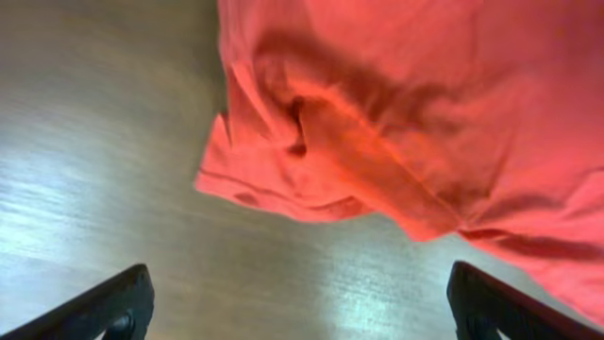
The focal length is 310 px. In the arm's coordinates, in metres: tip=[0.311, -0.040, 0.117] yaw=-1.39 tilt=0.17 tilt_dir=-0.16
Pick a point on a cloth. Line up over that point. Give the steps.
Cloth: at (416, 113)
Spot straight below the gripper: (291, 170)
Offset right in the picture ≈ 0.086 m
Offset up in the picture ≈ 0.037 m
Picture right, in the arm's axes = (cos(yaw), sin(yaw)) = (cos(-1.39), sin(-1.39)) = (0.180, -0.984)
Picture up, in the arm's axes = (-sin(yaw), cos(yaw)) = (0.984, 0.180)
Move = offset right × picture right + offset up × picture up = 0.086 × (0.180, -0.984) + 0.037 × (0.984, 0.180) = (0.052, -0.078) m
Goal = tip + move = (0.311, -0.040) + (0.052, -0.078) = (0.363, -0.118) m
Length of the move = √(0.052² + (-0.078)²) = 0.094 m
Lined up before moving (within 0.02 m)? 0.094 ≥ 0.02, so no
